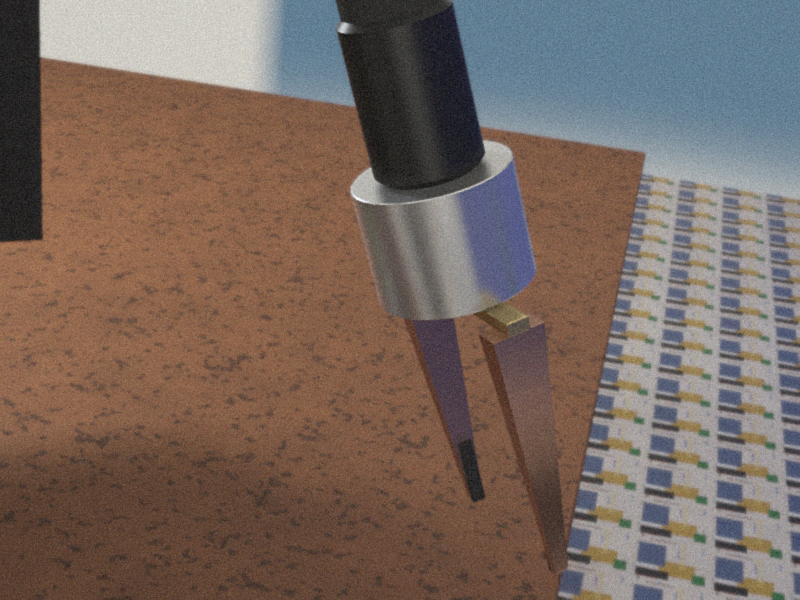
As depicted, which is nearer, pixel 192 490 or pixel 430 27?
pixel 430 27

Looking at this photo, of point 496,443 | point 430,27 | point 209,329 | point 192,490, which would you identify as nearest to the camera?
point 430,27

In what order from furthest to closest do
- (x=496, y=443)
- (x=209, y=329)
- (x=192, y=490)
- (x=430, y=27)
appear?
1. (x=209, y=329)
2. (x=496, y=443)
3. (x=192, y=490)
4. (x=430, y=27)

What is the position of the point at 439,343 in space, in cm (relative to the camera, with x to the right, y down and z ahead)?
(1.7, 1.9, 59.8)

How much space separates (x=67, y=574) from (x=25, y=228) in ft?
1.05

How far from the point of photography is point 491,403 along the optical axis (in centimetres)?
126.9

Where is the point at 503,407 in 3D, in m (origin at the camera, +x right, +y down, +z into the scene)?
(0.040, 0.042, 0.530)

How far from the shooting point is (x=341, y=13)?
49.9cm

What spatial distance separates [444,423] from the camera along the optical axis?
614 millimetres

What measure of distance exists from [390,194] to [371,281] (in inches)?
38.72

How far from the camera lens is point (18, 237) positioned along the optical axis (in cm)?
115.3

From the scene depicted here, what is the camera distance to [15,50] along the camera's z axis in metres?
1.09

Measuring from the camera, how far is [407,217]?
50.7 cm

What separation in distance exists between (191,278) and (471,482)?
88.2 centimetres

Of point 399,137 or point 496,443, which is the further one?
point 496,443

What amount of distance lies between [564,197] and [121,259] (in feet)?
2.04

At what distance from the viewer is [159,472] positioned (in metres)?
1.11

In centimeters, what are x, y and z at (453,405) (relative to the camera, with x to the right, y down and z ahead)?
(2.4, 4.7, 61.0)

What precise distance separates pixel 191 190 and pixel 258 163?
0.14 metres

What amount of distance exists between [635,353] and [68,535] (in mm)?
2663

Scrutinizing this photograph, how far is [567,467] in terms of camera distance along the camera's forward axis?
1.18 m

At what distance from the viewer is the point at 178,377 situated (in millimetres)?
1257
